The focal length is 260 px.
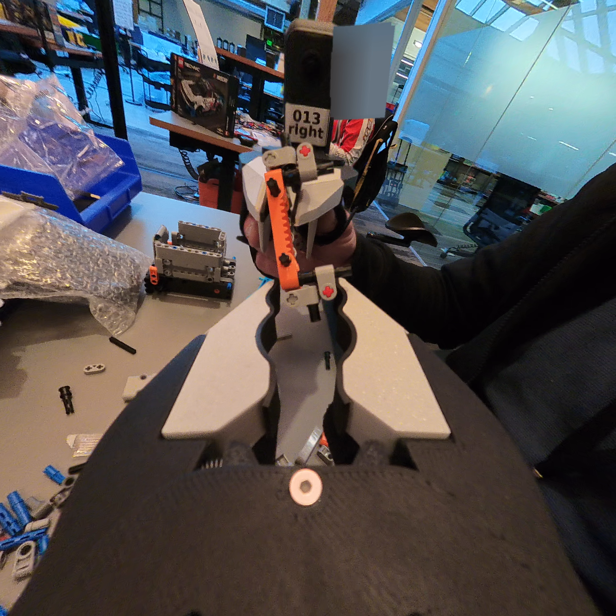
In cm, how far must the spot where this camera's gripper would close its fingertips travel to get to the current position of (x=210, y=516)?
12.0

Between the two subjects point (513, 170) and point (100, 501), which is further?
point (513, 170)

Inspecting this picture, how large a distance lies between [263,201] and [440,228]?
13.512 feet

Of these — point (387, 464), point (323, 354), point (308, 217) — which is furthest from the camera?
point (323, 354)

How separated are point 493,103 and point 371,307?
156.58 inches

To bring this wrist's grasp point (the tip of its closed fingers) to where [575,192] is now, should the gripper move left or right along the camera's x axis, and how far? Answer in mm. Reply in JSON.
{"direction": "right", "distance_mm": 2500}

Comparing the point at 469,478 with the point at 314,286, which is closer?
the point at 469,478

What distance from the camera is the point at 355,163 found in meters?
1.734

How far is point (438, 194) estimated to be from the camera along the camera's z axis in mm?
4061

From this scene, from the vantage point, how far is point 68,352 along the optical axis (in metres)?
0.244

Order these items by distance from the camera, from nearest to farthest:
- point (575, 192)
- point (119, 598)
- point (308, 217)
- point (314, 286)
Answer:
point (119, 598)
point (314, 286)
point (308, 217)
point (575, 192)

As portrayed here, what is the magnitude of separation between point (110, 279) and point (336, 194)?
0.828ft

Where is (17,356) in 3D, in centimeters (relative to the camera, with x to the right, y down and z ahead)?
(-25.8, 4.3, 23.0)

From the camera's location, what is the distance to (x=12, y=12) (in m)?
1.755

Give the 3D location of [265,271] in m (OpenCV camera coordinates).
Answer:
(-0.043, -0.036, 0.257)

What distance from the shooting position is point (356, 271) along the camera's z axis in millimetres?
336

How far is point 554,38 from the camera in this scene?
7.745 ft

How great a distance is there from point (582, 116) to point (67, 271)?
3733 millimetres

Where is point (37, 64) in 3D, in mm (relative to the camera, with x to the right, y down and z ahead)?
(-2382, -2142, 2272)

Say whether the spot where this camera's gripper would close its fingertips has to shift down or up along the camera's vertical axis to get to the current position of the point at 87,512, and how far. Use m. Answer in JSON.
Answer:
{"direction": "down", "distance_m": 0.054}

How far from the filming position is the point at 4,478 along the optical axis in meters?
0.170

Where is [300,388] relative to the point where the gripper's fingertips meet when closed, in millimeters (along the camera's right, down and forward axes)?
(-9, 105, 136)

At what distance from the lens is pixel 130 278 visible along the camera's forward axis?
291 mm

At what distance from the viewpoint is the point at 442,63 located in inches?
123.13

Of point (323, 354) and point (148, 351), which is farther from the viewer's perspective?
point (323, 354)

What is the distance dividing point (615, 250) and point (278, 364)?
33.4 centimetres
